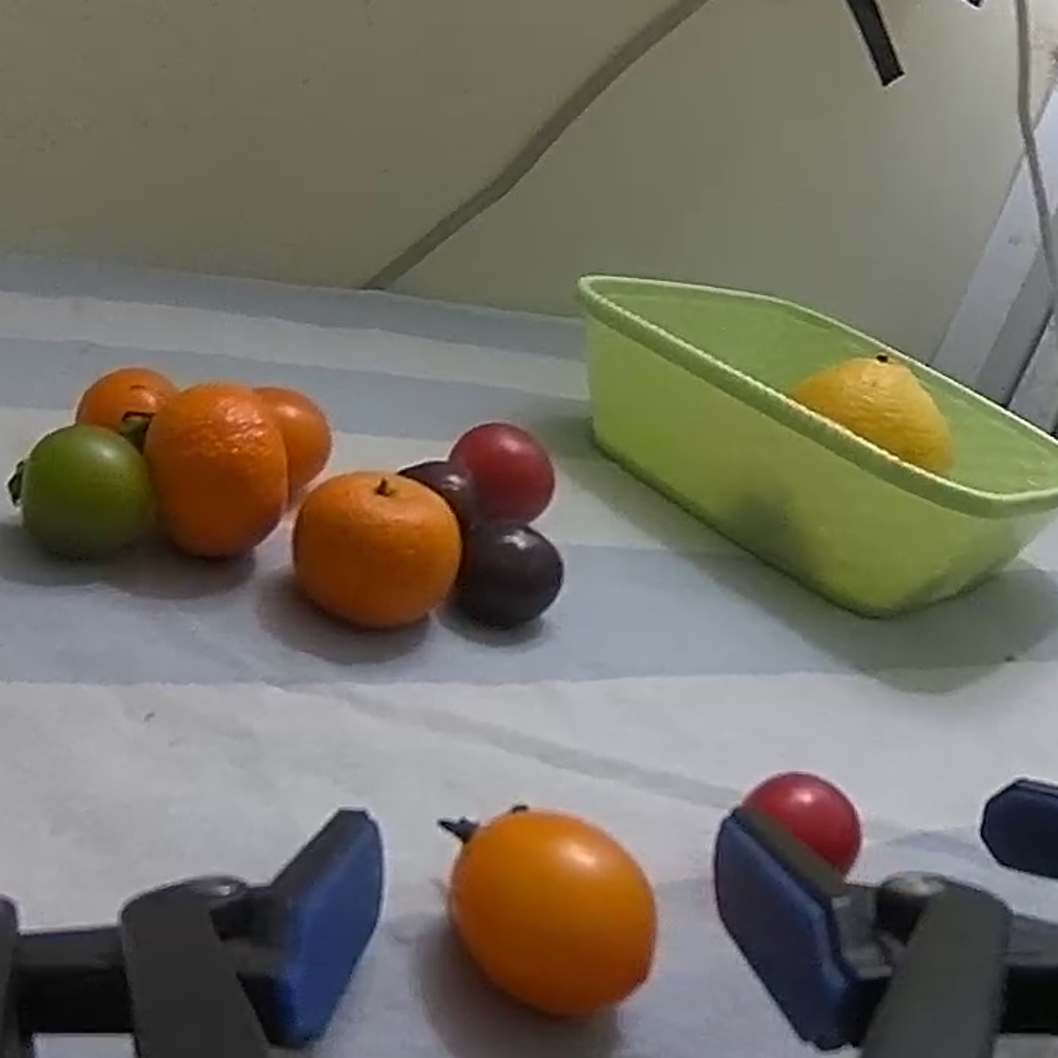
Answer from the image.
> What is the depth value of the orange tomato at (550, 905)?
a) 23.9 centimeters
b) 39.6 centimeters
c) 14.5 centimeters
c
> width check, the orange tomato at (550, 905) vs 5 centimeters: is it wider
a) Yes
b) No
b
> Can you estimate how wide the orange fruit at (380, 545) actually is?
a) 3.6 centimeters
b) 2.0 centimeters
a
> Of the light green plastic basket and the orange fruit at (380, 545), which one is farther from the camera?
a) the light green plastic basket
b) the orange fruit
a
